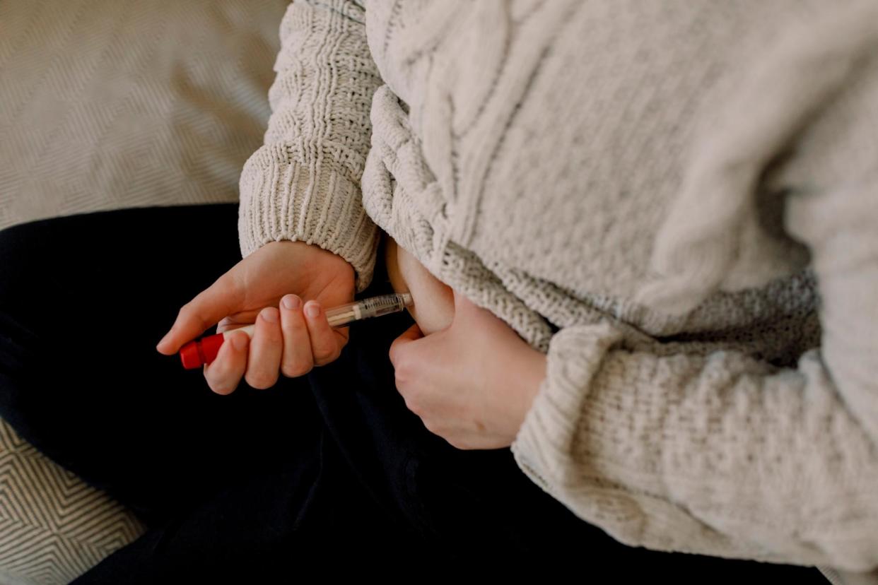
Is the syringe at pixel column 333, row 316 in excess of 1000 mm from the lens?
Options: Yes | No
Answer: No
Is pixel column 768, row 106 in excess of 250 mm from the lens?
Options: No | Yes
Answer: Yes
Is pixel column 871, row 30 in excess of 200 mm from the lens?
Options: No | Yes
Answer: Yes
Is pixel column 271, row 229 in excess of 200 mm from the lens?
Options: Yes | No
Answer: Yes
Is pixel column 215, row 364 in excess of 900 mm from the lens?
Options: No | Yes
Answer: No
